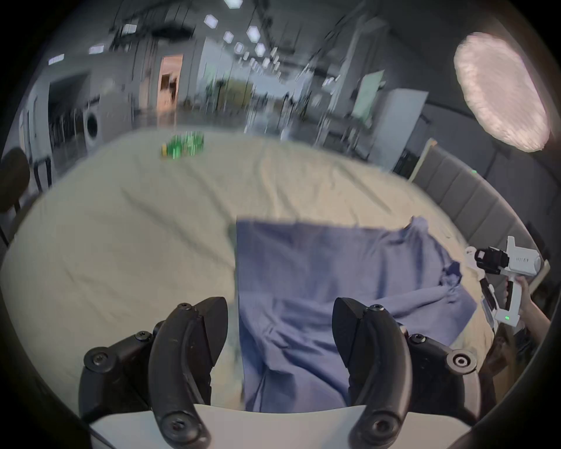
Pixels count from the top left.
The camera sees the surface at (299, 217) at a depth of 32.7 centimeters.
The scene depth at the surface at (243, 285) is 19.9 centimeters.
Measured point to point, the surface at (188, 151) and the surface at (227, 171) are 21.1 centimeters apart.
